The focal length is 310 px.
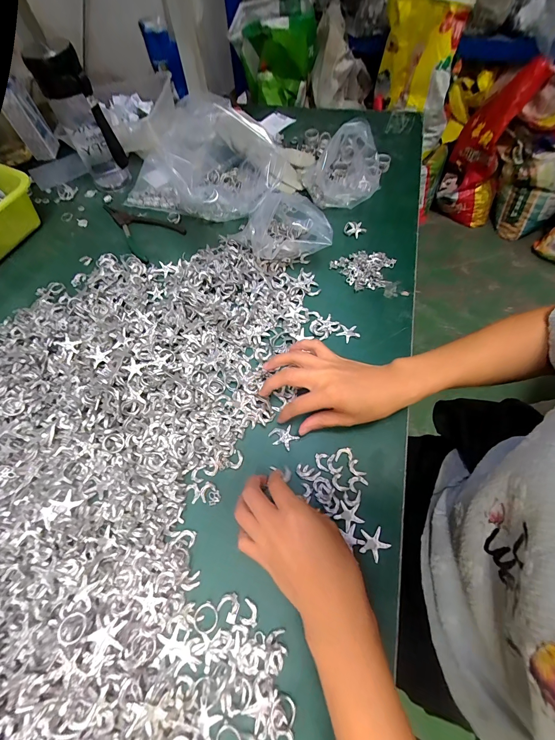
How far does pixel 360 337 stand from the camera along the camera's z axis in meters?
0.40

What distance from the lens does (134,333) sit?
38.8 cm

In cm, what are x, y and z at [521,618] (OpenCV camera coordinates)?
(15.4, 15.6, 19.2)

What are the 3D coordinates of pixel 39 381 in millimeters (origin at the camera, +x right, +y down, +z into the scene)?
(-292, 14, 374)

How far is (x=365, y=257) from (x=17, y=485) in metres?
0.51

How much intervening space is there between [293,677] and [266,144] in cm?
57.6

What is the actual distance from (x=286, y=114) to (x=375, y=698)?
2.851 ft

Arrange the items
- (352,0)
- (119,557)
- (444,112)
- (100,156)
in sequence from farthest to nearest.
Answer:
(444,112)
(352,0)
(100,156)
(119,557)

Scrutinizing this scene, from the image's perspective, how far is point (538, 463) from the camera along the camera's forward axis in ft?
0.69

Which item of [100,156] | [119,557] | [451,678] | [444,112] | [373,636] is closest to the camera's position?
[373,636]

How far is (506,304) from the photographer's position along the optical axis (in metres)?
1.29

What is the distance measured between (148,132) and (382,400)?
0.62 meters

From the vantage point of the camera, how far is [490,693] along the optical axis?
293 mm

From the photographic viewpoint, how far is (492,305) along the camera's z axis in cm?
131.2

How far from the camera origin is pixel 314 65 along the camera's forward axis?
1.32 m

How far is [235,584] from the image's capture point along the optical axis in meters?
0.28

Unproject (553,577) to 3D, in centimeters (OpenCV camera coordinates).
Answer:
(16.1, 12.1, 17.9)

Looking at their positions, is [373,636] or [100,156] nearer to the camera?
[373,636]

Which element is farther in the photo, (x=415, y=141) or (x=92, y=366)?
(x=415, y=141)

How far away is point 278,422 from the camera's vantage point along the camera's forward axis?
1.127 feet

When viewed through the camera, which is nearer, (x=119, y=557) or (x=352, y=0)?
(x=119, y=557)

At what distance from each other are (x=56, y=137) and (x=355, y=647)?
0.89 m

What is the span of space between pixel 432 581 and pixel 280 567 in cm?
22.1
